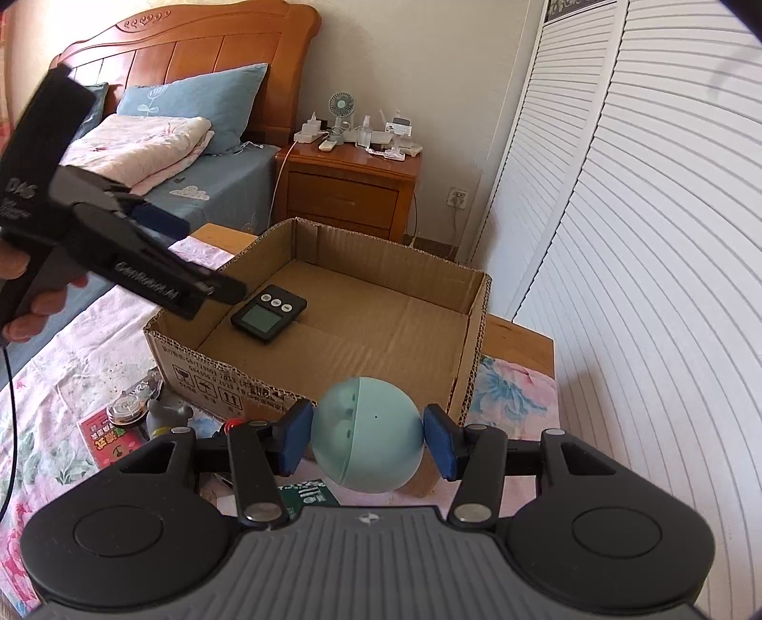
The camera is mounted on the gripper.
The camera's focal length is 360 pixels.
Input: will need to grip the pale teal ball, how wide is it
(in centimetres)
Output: 4.2 centimeters
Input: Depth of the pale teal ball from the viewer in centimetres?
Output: 11.9 centimeters
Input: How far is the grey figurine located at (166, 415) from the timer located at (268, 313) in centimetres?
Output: 15.2 centimeters
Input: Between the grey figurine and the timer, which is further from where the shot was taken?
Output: the timer
